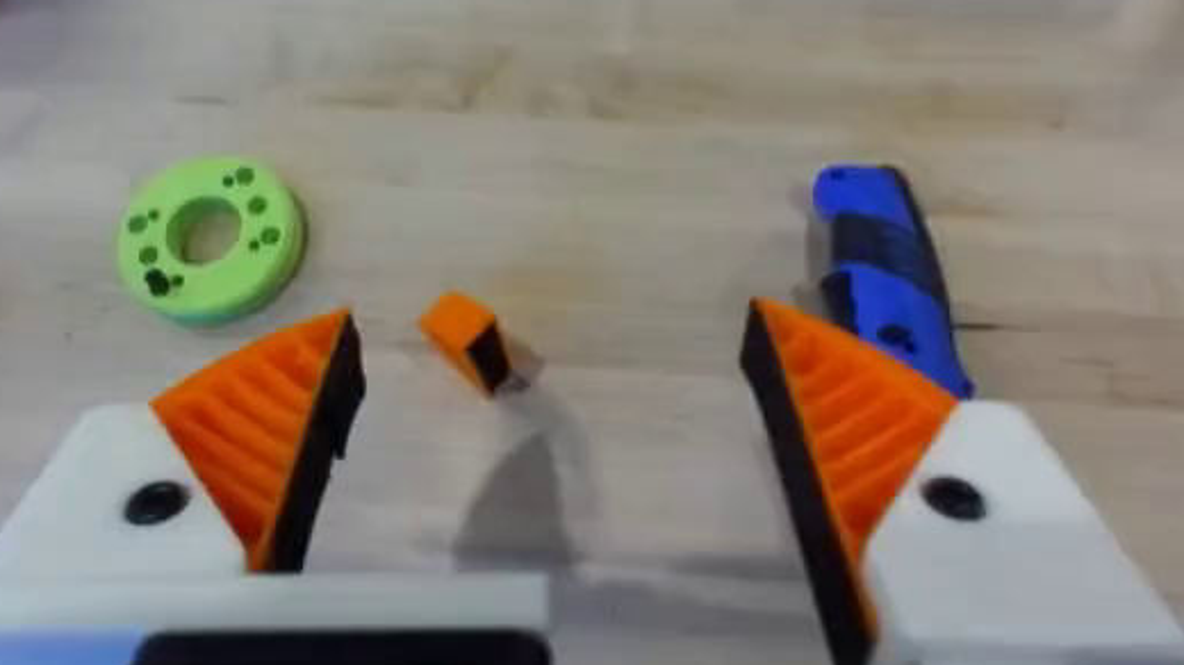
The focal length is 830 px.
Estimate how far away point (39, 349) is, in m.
0.41
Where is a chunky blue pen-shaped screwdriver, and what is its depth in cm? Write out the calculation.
Position in the image: (884, 269)
Endpoints: (821, 303), (941, 270)
Span in pixels = √((941 − 821)² + (303 − 270)²) = 124 px
Real span ≈ 5.4 cm
Distance = focal length × real span / span in pixels = 830 × 5.4 / 124 = 36.1 cm
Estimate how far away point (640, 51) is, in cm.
46.5
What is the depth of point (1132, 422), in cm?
37.7
